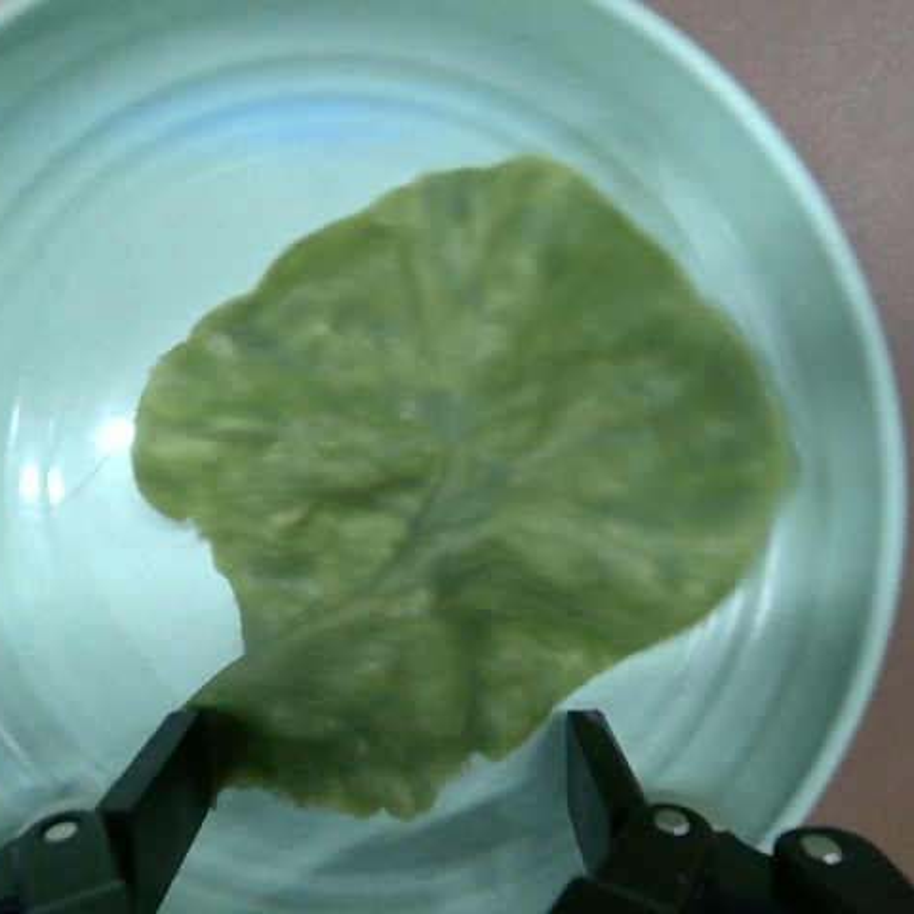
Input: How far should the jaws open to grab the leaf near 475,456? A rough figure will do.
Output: approximately 112 mm
